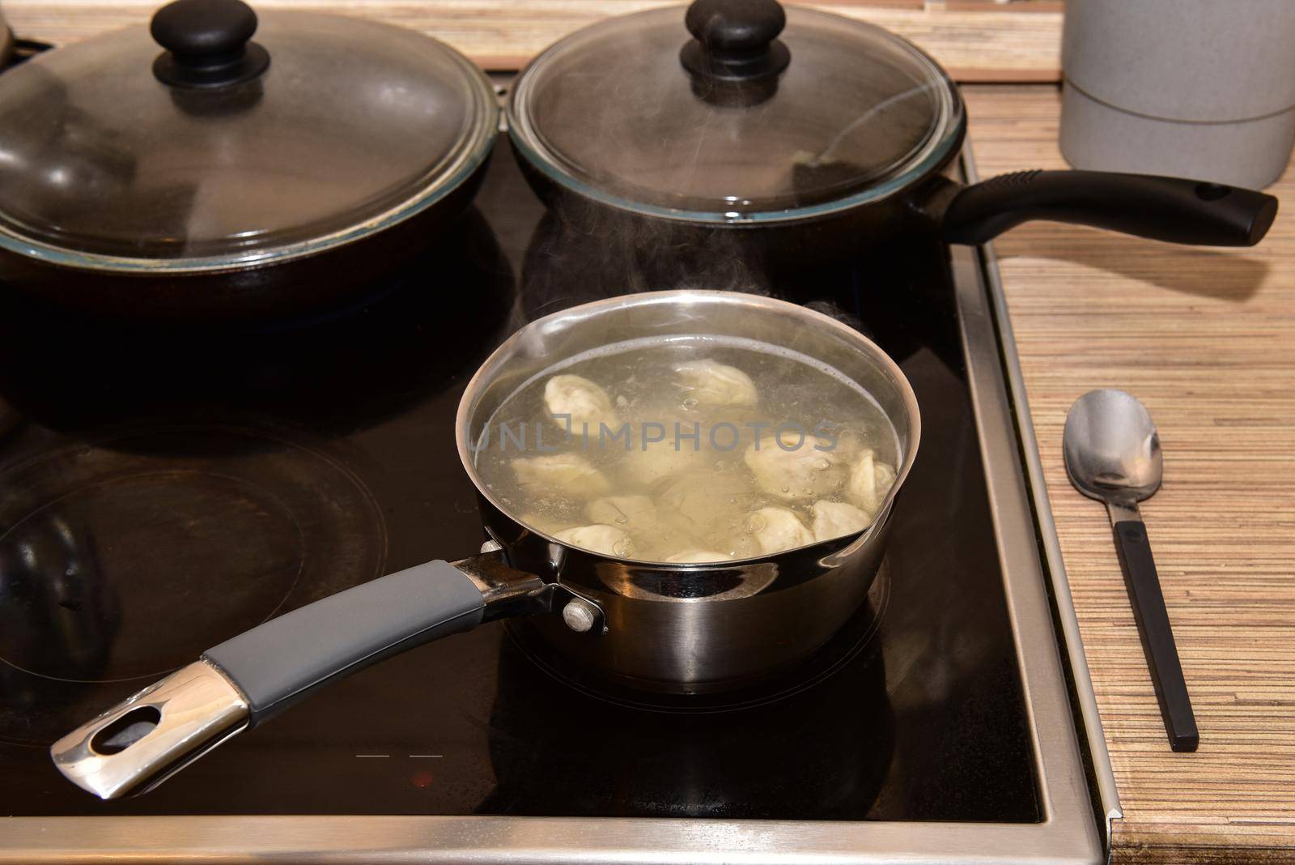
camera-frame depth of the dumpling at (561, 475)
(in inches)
25.8 in

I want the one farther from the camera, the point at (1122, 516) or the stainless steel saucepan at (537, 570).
the point at (1122, 516)

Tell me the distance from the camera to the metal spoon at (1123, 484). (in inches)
27.5 in

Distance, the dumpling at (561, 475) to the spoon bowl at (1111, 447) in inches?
8.7 in

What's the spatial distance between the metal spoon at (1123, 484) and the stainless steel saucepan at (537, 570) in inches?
9.7 in

